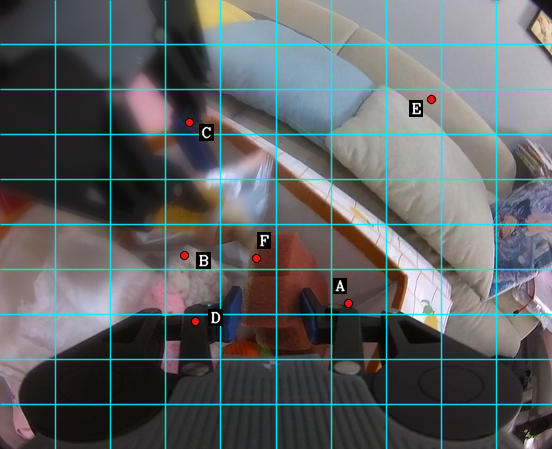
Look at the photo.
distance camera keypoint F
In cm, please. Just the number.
15.1
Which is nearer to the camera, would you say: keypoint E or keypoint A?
keypoint A
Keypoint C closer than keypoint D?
Nope
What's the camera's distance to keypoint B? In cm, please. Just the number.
16.4
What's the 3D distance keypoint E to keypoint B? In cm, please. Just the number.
109.9
